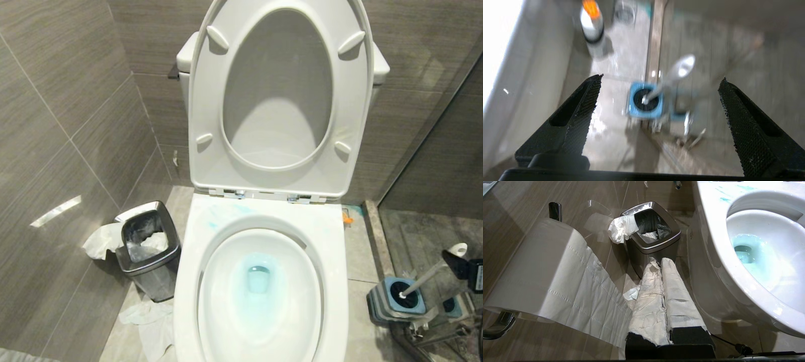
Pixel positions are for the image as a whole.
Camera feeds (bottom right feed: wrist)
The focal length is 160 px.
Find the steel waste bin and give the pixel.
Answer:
(654,241)

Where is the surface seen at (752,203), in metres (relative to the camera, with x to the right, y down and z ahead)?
(0.345, -0.225, 0.520)

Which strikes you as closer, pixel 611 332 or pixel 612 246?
pixel 611 332

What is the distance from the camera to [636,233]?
2.068 feet

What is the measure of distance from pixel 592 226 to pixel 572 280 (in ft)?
0.96

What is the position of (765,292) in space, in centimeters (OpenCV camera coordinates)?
(25.9, 4.1, 34.8)

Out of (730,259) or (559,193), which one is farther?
(730,259)

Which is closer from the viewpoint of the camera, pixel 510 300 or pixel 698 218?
pixel 510 300

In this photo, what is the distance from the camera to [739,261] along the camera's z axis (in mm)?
389

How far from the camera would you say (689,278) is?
87.6 centimetres

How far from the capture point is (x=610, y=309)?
0.33 m

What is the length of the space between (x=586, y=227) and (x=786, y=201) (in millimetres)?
594

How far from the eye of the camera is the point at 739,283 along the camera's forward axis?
360 millimetres

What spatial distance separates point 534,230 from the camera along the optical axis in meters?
0.18

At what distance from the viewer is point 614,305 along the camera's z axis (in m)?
0.35

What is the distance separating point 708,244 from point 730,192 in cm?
20.0

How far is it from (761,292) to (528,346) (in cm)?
44.9

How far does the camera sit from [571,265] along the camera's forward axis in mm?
193
